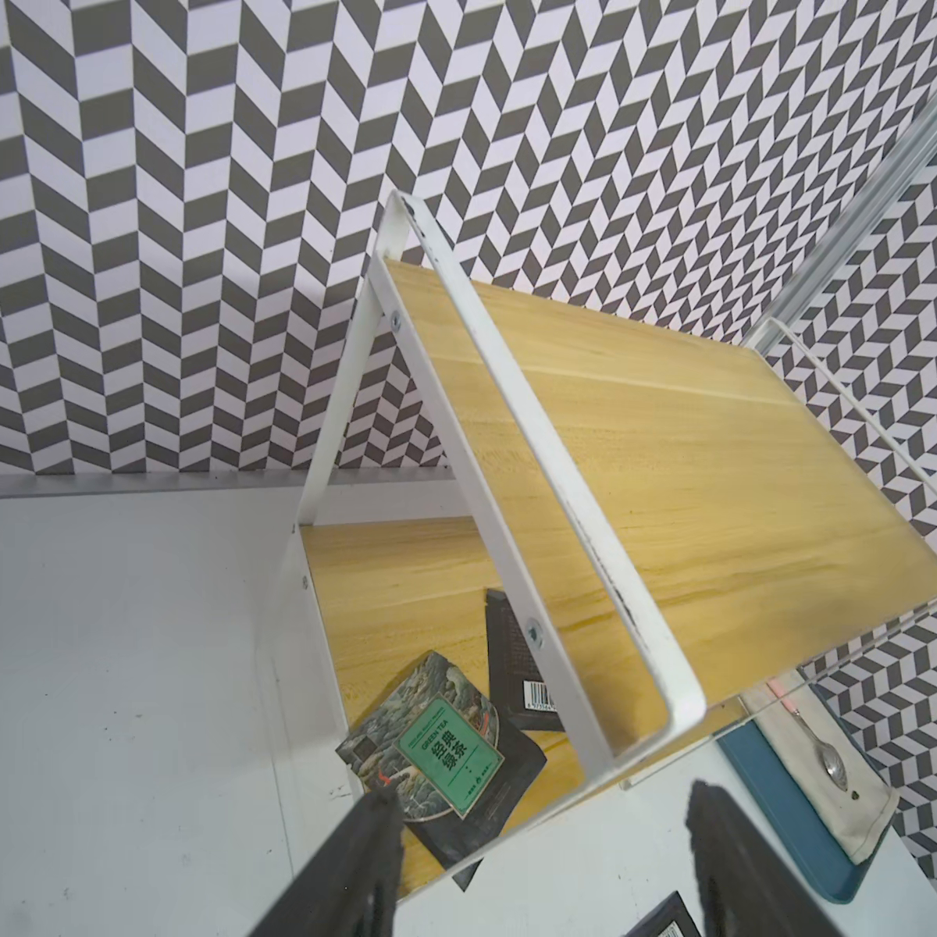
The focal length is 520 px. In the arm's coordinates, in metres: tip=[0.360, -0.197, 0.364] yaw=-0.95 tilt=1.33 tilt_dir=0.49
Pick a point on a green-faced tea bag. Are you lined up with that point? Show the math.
Green-faced tea bag: pixel (443, 746)
Where the gripper would land if lowered straight down: below the picture
Gap right in the picture ≈ 0.047 m
Gap up in the picture ≈ 0.078 m
Picture right, in the arm's axes = (cos(yaw), sin(yaw)) = (cos(-0.95), sin(-0.95)) = (0.582, -0.813)
Picture up, in the arm's axes = (-sin(yaw), cos(yaw)) = (0.813, 0.582)
Move = gap right · picture right + gap up · picture up = 0.047 · (0.582, -0.813) + 0.078 · (0.813, 0.582) = (0.091, 0.007) m
Target = tip + move = (0.360, -0.197) + (0.091, 0.007) = (0.451, -0.190) m
Distance to move = √(0.091² + 0.007²) = 0.091 m
Lined up (within 0.02 m)? 0.091 ≥ 0.02, so no
